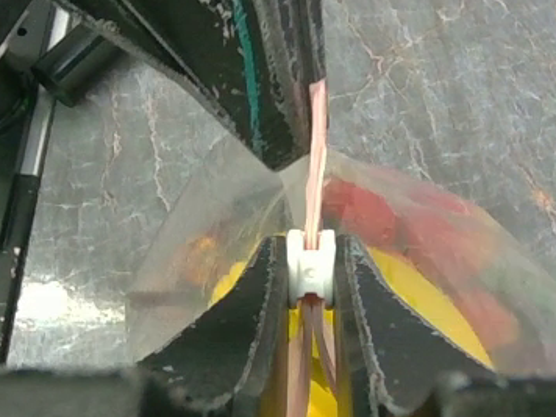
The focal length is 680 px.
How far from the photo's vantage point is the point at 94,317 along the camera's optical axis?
1.335 feet

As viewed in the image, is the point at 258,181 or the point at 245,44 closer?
the point at 245,44

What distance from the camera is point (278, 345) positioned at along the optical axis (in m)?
0.087

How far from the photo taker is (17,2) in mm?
347

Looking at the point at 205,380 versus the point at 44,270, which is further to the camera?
the point at 44,270

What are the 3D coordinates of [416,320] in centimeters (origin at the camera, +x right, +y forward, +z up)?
(2.0, 9.5, -1.6)

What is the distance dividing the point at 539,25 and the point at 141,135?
1.031 ft

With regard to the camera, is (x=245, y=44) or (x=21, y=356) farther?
(x=21, y=356)

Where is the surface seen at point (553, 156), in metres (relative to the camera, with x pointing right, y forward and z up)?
(0.198, 0.469, 0.037)

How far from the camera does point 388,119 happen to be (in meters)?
0.468

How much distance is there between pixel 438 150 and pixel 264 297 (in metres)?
0.380

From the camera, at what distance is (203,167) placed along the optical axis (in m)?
0.441

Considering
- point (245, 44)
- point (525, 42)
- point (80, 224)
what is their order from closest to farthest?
1. point (245, 44)
2. point (80, 224)
3. point (525, 42)

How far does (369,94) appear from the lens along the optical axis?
18.64 inches

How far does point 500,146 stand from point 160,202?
238 millimetres

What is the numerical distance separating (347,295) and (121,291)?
0.324 metres

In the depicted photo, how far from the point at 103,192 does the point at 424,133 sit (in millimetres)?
219

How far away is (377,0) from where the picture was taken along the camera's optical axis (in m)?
0.503

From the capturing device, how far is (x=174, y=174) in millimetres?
441

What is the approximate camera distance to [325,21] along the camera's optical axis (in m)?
0.491

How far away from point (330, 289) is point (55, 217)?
1.142 feet

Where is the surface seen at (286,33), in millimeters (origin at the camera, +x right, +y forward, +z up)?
(2, 124, 33)

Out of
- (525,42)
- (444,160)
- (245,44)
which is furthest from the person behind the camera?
(525,42)
